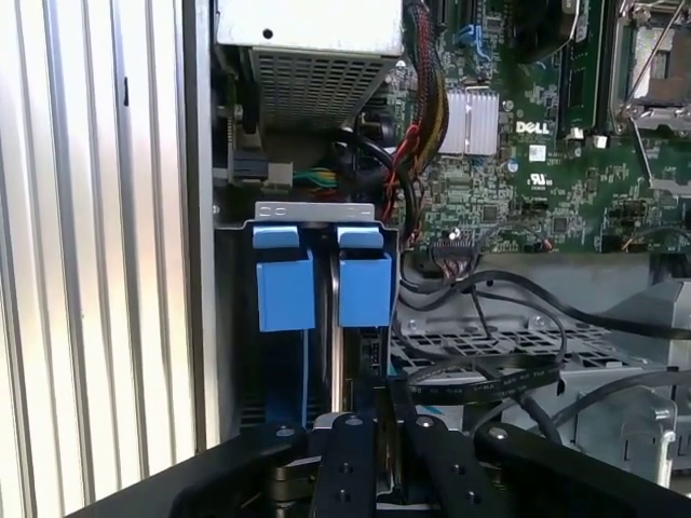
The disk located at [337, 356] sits 0.171 meters from the camera.
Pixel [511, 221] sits 0.315 meters from the camera.
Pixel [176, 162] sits 0.300 meters from the camera.
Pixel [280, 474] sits 0.094 meters from the camera.
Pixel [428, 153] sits 0.237 meters from the camera.
